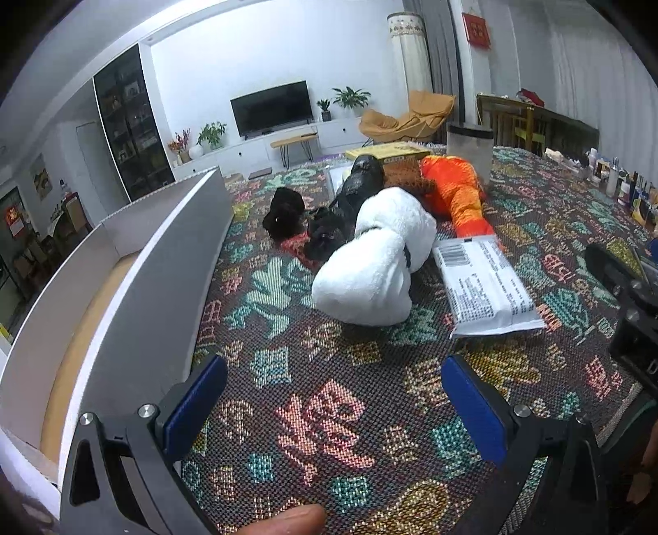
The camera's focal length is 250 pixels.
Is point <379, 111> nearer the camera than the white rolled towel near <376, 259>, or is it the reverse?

white rolled towel near <376, 259>

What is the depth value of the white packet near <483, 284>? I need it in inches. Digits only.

7.4

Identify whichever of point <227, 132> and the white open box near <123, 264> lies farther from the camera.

point <227, 132>

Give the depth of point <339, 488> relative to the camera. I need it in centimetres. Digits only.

11.7

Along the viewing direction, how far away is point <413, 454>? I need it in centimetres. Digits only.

12.6

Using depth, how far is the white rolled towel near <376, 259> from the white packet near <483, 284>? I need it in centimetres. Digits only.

10.5

